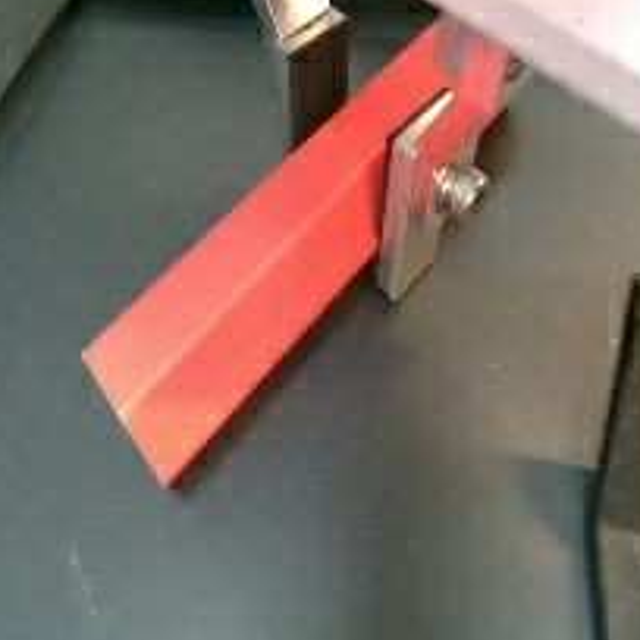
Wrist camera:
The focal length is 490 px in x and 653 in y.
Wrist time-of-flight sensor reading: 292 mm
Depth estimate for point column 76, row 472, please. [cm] roughly 12.6 centimeters
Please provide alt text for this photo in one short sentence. A red rectangular bar is positioned by metal gripper fingers above a dark grey surface.
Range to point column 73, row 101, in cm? roughly 19.5 centimeters
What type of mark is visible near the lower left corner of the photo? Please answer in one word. Scratch
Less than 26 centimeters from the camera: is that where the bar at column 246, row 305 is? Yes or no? yes
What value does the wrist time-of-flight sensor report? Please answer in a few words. It reports 292 mm.
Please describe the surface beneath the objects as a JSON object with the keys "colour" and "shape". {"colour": "dark grey", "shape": "flat"}
